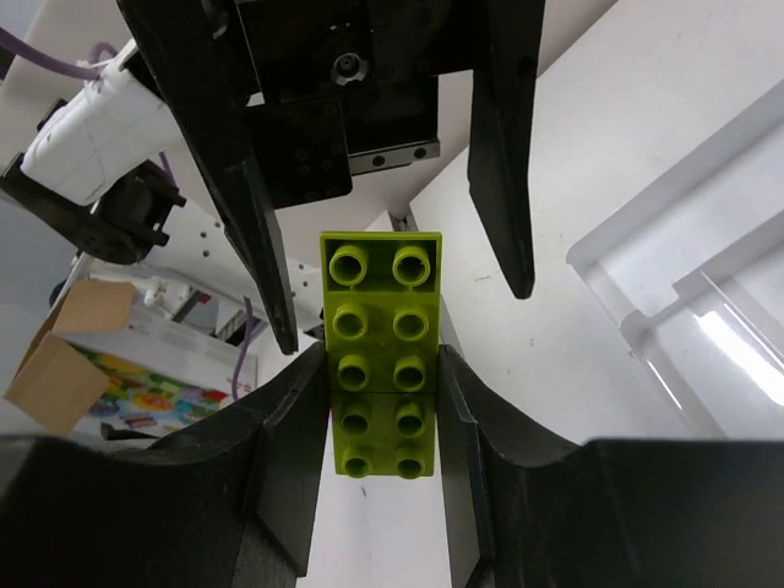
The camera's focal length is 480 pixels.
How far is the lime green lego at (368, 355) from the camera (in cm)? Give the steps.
Physical span ≈ 3.0 cm
Opposite edges: (327, 355), (437, 355)
Apparent span = 437 - 327 = 110 px
Depth = focal length · physical span / apparent span = 480 · 3.0 / 110 = 13.1 cm
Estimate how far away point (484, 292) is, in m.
0.602
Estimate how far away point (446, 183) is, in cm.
77.7
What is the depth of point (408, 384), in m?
0.132
